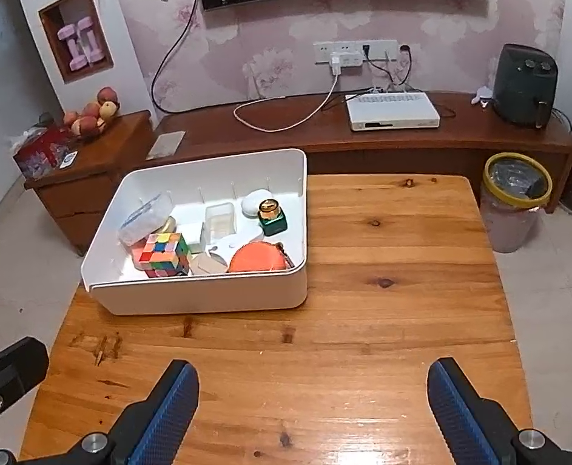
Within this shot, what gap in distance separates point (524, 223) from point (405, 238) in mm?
892

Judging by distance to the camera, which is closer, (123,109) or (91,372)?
(91,372)

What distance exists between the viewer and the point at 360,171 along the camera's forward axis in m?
1.327

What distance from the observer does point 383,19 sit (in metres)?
1.241

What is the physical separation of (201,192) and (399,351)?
0.407m

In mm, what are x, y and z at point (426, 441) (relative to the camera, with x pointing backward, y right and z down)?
(-325, 143, 215)

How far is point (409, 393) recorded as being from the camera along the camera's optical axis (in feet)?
1.202

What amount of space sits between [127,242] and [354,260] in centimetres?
34.7

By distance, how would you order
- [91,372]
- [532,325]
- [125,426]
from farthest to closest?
[532,325] → [91,372] → [125,426]

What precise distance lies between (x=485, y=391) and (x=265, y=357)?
0.261m

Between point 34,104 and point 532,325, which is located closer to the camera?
point 532,325

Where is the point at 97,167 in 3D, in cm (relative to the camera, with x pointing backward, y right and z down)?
(-120.5, -67.1, -24.2)

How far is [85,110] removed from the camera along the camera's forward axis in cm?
129.5

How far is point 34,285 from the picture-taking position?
152.1 centimetres

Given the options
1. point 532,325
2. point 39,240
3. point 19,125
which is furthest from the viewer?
point 19,125

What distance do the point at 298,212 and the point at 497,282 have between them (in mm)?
314

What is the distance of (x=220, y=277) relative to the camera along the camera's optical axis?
1.349ft

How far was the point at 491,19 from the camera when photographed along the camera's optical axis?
1.158 meters

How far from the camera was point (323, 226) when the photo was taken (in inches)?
22.03

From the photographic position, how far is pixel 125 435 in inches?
2.83

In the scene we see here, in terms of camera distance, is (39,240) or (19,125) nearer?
(39,240)

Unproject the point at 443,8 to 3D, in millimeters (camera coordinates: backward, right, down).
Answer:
(-1167, 582, -885)

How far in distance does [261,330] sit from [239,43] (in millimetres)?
1276
